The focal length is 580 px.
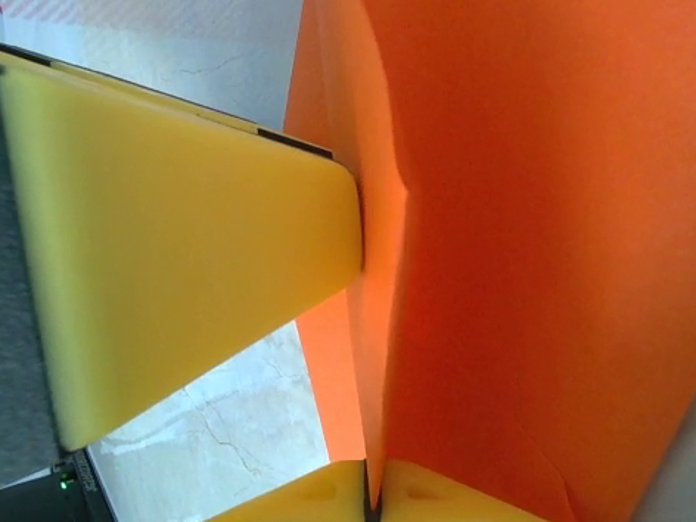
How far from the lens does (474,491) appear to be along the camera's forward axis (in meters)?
0.076

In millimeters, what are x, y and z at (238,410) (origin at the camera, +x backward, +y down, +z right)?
(-171, 44, -32)

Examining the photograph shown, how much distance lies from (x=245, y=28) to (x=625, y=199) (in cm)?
10.4

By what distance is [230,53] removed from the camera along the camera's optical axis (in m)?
0.147

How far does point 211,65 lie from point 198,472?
0.460 feet

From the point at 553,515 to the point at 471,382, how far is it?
22 millimetres

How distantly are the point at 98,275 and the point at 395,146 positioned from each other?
0.054 m

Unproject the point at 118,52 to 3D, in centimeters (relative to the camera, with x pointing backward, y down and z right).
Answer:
(-22.8, -8.1, -8.9)

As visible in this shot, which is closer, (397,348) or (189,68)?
(397,348)

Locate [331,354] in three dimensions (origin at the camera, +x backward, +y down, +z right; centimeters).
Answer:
(-12.2, 2.0, -0.4)

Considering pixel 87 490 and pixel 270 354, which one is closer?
pixel 270 354

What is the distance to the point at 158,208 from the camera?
5.6 cm

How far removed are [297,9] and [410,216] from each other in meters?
0.056

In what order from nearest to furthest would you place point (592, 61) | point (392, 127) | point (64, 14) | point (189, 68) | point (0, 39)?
point (592, 61) → point (392, 127) → point (189, 68) → point (64, 14) → point (0, 39)

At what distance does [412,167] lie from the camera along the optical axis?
3.75 inches

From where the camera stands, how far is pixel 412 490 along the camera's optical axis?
78 mm

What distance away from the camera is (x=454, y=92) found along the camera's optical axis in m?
0.088

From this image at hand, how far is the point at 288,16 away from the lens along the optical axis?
0.404 ft

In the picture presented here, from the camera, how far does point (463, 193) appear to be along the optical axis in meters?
0.088

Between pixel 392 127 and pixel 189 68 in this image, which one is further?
pixel 189 68

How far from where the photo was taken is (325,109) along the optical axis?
0.378ft

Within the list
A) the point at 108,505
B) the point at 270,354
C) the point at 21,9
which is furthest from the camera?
the point at 21,9
